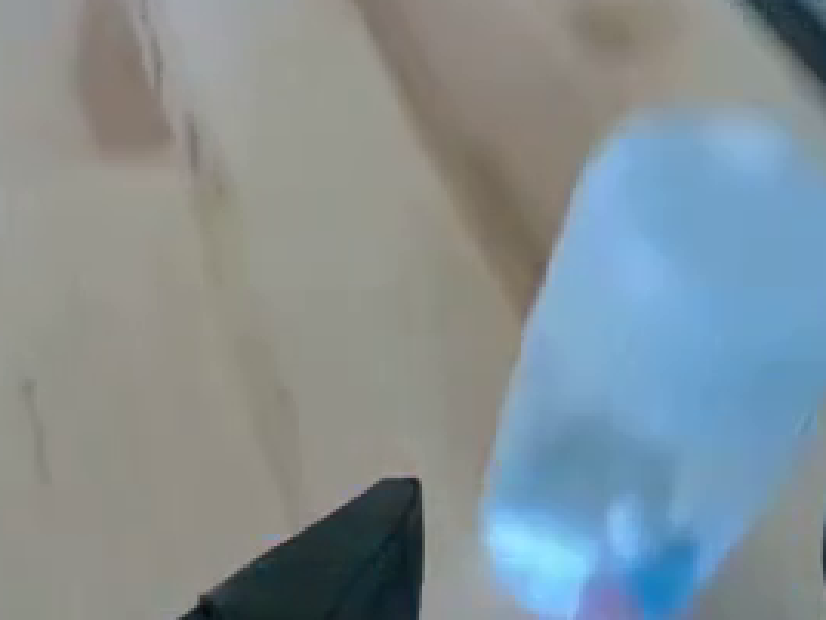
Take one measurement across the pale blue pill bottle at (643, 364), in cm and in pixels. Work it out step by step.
Real size ~ 3.4 cm
Edge pixels: (529, 323), (816, 427)
Apparent size = sqrt((816 - 529)**2 + (427 - 323)**2) = 305 px
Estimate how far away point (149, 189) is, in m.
0.170
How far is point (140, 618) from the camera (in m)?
0.124
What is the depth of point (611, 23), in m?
0.232
